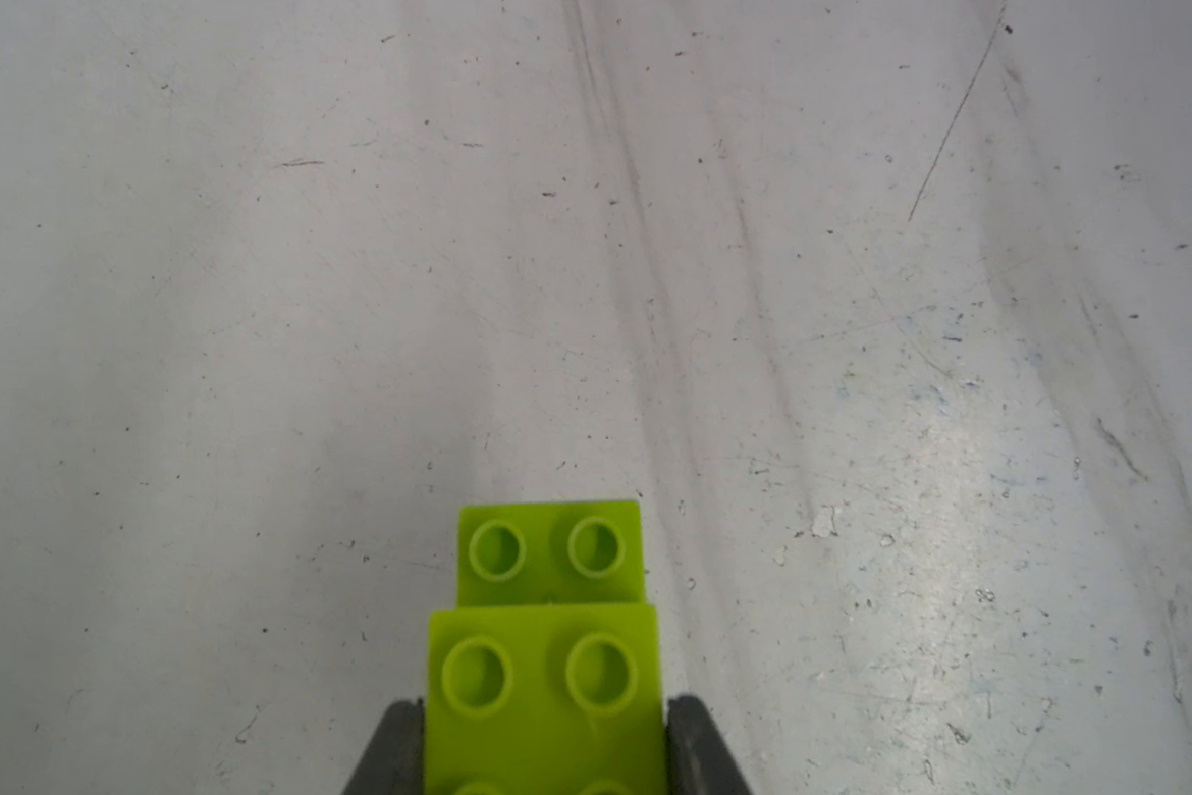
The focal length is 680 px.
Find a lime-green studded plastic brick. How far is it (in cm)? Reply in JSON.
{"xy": [544, 692], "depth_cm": 8.1}
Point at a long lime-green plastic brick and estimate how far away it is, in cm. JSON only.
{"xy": [538, 552], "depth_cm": 9.6}
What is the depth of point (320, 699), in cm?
18.0
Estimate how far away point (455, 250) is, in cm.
20.2
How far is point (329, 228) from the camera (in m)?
0.203
